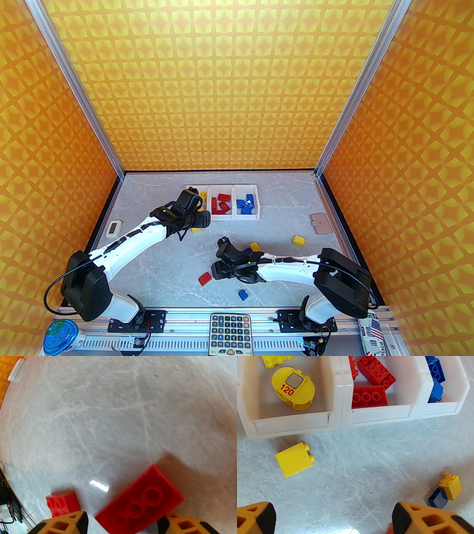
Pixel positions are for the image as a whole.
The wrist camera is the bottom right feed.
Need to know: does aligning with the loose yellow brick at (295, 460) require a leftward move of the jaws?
Yes.
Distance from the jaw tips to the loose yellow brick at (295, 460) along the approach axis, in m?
0.106 metres.
